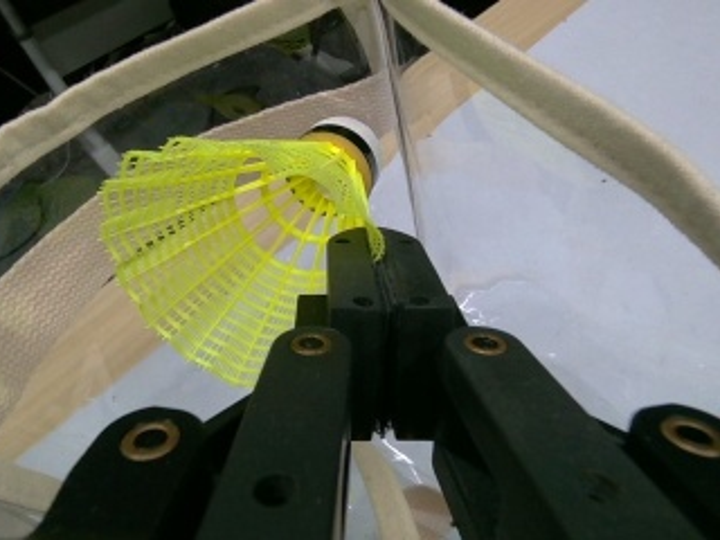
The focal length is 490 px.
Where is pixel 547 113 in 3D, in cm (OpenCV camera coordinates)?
(3.8, -3.1, 9.9)

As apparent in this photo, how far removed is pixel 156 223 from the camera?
0.151m

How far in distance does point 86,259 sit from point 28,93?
1677 millimetres

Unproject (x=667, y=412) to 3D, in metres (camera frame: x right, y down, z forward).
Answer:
(0.040, 0.019, 0.065)

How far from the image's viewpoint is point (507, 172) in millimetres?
359

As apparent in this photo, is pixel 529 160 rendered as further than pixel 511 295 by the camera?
Yes

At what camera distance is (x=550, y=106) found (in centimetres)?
9.9

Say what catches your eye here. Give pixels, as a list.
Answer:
- yellow plastic mesh shuttlecock (232, 241)

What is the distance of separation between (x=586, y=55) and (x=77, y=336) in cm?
46.8

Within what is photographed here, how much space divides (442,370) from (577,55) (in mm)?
444

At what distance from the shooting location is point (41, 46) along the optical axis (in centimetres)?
120.7

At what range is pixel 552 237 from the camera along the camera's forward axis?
32.1 centimetres

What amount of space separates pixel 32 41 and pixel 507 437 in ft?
5.032

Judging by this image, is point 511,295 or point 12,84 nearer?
point 511,295

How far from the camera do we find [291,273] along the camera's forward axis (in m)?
0.176

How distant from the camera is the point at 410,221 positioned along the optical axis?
0.340 metres

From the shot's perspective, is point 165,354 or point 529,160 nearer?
point 165,354

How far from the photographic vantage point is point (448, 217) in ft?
1.117
